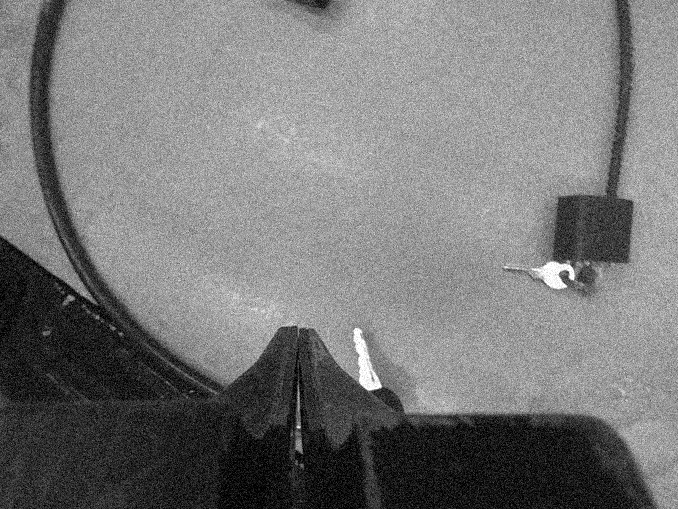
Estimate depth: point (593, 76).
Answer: 24.2 centimetres
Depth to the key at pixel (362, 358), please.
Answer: 27.2 centimetres
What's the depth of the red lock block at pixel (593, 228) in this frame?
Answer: 21.8 centimetres
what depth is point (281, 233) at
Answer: 28.4 centimetres
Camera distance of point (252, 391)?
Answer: 8.6 centimetres
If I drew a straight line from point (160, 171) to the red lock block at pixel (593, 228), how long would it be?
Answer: 25.6 centimetres
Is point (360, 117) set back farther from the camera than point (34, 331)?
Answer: no
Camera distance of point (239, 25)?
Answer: 28.9 centimetres
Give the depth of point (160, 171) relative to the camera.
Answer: 30.4 centimetres
